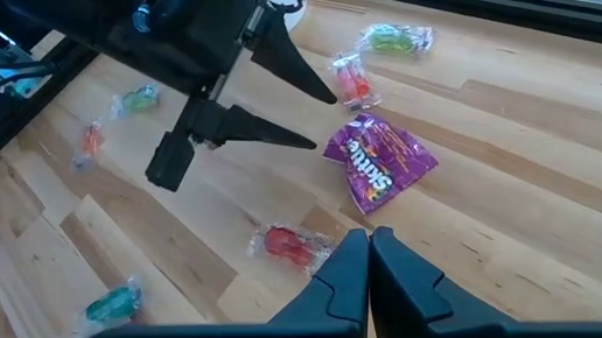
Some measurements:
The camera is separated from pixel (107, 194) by 0.43 m.
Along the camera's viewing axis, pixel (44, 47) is 0.68 m out.
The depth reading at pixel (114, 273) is 0.37 m.
